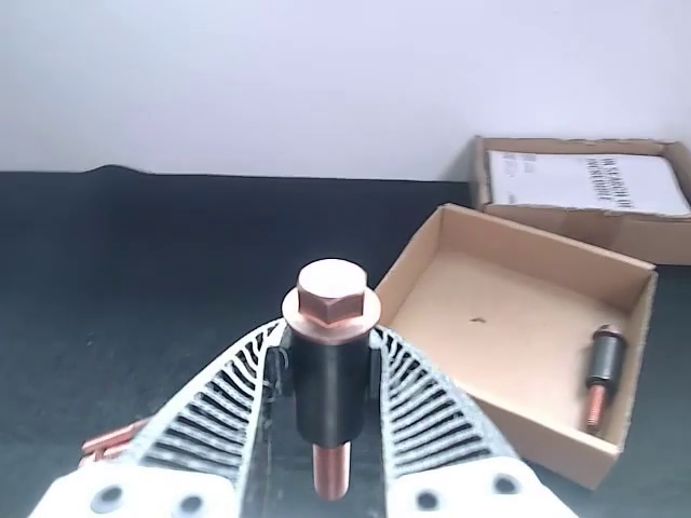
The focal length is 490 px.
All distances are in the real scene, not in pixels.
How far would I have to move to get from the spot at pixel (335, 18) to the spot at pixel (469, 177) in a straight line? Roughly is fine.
196 mm

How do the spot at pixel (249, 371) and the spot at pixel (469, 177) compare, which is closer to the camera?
The spot at pixel (249, 371)

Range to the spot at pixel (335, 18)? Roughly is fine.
406 mm

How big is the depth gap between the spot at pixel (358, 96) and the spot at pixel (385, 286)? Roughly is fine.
112 mm

